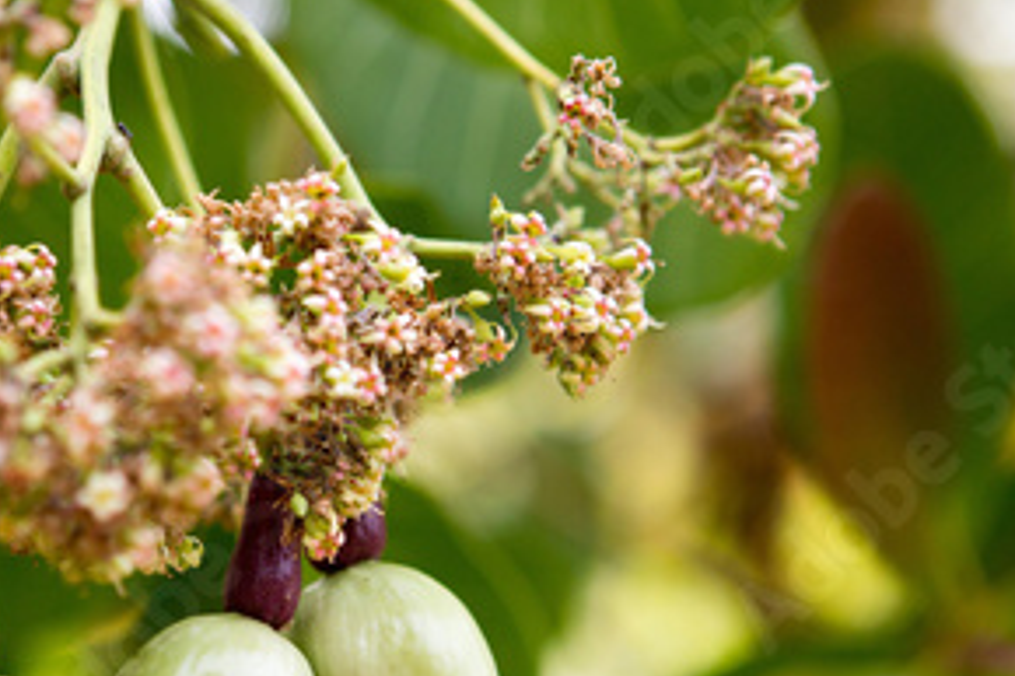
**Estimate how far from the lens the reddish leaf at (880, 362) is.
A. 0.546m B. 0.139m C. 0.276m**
A. 0.546m

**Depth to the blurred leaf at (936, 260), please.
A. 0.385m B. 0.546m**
B. 0.546m

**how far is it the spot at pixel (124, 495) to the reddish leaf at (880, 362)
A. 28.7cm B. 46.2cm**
A. 28.7cm

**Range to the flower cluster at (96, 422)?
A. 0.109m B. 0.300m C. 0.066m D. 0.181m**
B. 0.300m

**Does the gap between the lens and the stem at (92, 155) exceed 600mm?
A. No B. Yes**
A. No

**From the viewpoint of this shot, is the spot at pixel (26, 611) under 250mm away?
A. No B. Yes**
A. No

